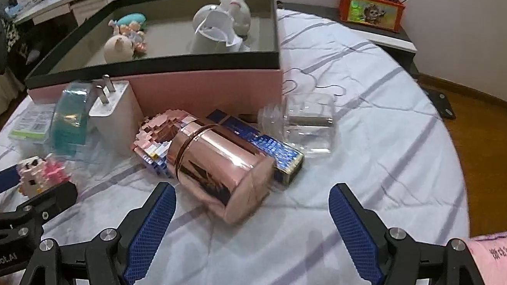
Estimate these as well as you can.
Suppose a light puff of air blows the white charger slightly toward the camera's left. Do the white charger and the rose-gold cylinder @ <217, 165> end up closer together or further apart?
further apart
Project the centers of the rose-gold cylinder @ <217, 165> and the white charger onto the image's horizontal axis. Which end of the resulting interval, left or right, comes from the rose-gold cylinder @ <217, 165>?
right
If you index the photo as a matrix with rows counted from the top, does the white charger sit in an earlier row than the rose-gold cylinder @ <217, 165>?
yes
